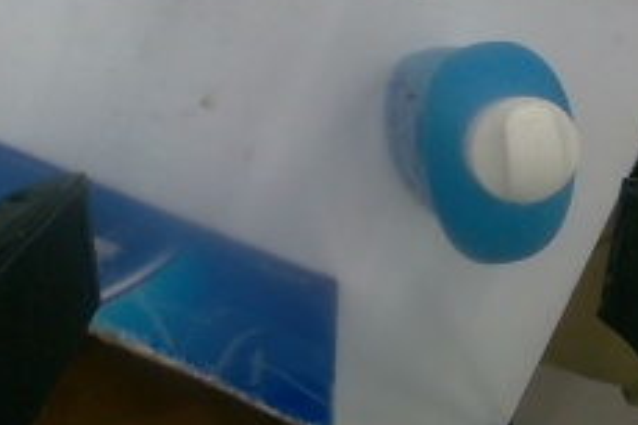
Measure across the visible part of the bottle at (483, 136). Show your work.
Actual size ≈ 7.9 cm
Opposite edges: (471, 47), (500, 261)
Size in pixels = √((500 - 471)² + (261 - 47)²) = 216 px
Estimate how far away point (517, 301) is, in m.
0.383
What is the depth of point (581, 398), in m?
1.078
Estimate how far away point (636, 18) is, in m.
0.355
